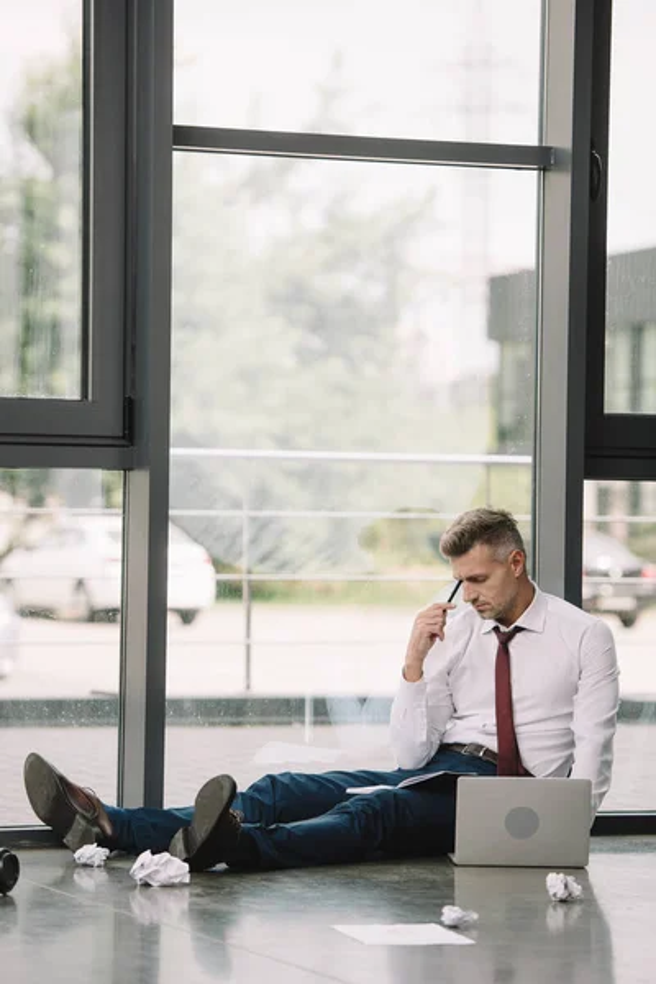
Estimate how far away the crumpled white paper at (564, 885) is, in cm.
543.9
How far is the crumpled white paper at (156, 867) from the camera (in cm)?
553.3
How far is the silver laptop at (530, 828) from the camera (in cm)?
586.3
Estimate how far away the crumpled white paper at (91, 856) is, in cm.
589.6
